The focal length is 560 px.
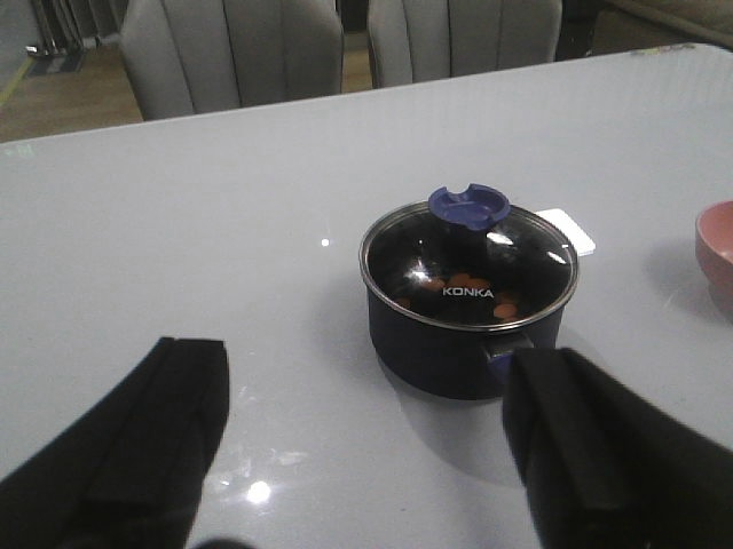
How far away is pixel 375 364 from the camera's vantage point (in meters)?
0.478

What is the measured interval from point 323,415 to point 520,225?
223 mm

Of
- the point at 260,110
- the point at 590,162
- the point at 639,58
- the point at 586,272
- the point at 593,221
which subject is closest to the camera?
the point at 586,272

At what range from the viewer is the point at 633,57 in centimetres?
104.0

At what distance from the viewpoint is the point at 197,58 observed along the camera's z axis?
1.266 meters

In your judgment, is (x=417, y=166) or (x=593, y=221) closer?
(x=593, y=221)

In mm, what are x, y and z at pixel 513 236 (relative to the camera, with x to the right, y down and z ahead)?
(119, -10, 456)

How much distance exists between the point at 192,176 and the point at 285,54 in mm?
651

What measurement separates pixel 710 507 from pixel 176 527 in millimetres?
68

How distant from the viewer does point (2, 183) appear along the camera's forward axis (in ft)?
2.460

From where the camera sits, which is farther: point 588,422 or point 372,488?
point 372,488

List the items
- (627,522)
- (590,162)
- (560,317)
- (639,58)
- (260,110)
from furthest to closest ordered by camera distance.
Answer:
(639,58) → (260,110) → (590,162) → (560,317) → (627,522)

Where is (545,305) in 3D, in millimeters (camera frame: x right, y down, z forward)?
(127, 41, 400)

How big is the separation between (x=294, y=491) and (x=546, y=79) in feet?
2.704

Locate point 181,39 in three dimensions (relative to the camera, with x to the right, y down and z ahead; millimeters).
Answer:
(-406, -458, 1235)

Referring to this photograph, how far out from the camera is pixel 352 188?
0.714 meters

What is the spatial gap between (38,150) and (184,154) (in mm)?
221

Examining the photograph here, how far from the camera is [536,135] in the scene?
2.664 ft

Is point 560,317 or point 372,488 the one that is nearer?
point 372,488

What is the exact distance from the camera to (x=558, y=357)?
4.04 inches

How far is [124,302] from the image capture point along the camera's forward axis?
1.823 ft

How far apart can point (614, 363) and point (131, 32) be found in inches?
43.19

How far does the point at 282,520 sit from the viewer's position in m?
0.374
